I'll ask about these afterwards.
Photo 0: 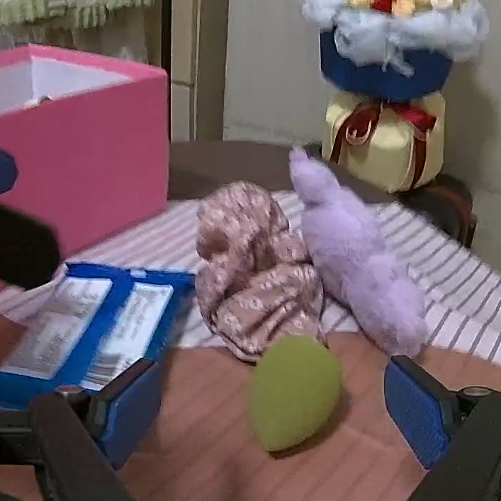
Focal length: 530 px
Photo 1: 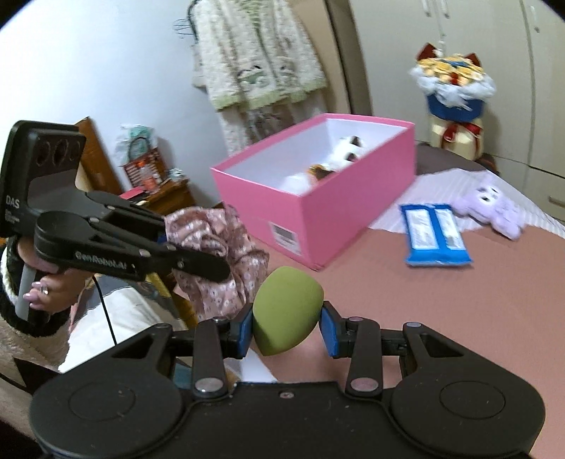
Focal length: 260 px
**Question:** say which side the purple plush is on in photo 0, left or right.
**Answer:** right

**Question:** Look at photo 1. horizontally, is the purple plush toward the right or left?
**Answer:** right

